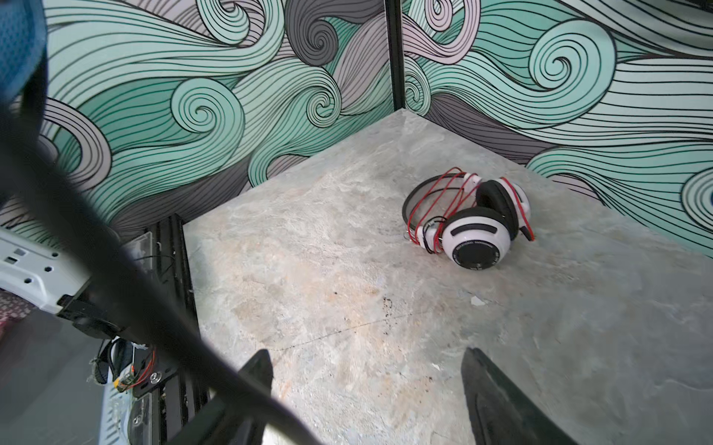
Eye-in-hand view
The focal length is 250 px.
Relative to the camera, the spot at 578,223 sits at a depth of 17.6 inches.
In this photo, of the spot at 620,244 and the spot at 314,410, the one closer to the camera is the spot at 314,410.
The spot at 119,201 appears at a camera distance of 23.0 inches.
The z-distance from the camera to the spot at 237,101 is 24.0 inches.
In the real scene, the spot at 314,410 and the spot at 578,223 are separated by 20.3 inches, point to point.
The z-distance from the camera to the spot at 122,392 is 14.9 inches.
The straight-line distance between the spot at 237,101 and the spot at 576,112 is 28.2 inches.
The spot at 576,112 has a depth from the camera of 18.0 inches.
